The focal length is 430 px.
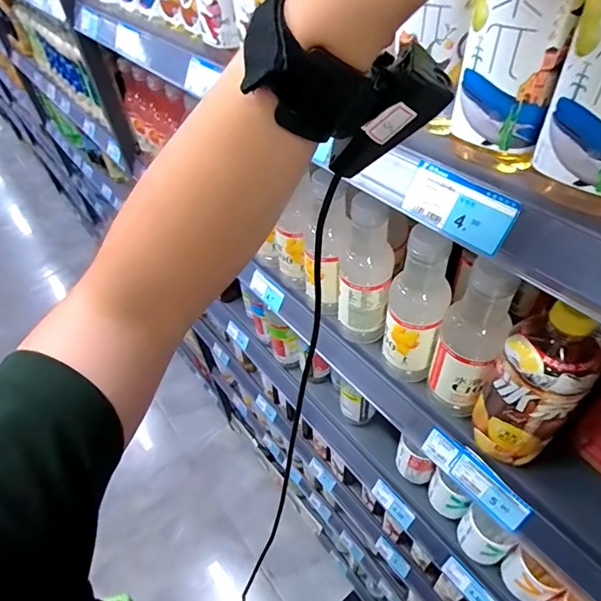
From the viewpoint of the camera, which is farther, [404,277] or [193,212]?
[404,277]

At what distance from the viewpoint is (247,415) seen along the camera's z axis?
1.465 metres

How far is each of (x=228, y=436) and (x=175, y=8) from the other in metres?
1.625

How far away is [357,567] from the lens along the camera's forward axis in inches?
55.43

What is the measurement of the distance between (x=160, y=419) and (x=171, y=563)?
0.534 m

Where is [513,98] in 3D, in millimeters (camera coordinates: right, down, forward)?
(127, -121, 258)

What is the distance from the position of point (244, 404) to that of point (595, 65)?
1357mm

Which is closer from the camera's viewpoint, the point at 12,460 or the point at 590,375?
the point at 12,460

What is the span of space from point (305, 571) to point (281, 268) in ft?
4.805

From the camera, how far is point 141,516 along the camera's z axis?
5.520ft

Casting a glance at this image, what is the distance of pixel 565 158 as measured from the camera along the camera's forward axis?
241 millimetres

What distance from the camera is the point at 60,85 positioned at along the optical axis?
1.348 metres

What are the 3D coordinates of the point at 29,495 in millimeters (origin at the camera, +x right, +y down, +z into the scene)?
(-139, 100, 224)

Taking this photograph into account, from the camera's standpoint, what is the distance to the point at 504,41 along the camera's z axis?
243 mm

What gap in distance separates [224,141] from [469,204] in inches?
6.75

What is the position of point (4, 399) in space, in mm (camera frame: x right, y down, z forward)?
(-158, 53, 232)

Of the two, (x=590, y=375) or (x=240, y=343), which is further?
(x=240, y=343)

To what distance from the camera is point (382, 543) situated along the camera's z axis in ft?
3.019

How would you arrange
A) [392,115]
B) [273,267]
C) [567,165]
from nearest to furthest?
1. [392,115]
2. [567,165]
3. [273,267]

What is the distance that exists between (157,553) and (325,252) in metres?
1.574

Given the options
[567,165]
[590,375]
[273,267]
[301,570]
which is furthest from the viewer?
[301,570]

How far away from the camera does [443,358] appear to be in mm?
453

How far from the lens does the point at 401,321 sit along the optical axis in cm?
46.7
